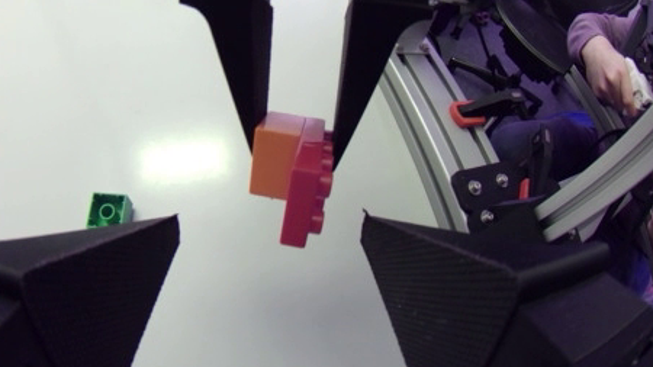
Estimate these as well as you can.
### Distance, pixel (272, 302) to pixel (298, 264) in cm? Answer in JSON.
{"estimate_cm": 3.7}

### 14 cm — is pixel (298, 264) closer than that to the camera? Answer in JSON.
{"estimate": false}

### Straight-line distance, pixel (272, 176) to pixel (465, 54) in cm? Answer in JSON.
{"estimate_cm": 193.0}

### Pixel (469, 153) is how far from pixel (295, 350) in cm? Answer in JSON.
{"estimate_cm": 23.3}

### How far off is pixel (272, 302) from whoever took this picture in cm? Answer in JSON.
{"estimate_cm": 24.0}

